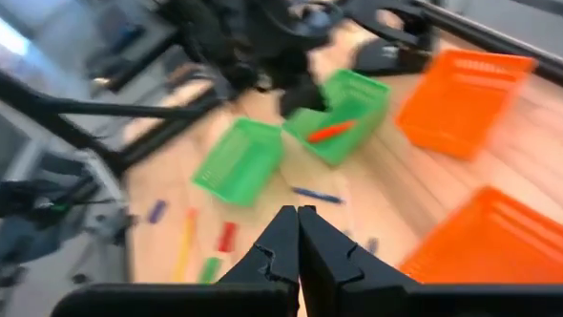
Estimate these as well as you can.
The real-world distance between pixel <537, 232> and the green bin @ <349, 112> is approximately 32 centimeters.
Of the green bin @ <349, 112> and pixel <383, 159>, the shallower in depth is pixel <383, 159>.
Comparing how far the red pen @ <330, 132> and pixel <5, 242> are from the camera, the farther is pixel <5, 242>.
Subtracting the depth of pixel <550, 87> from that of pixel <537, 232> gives -12 centimeters.
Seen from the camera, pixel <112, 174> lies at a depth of 71 centimeters.
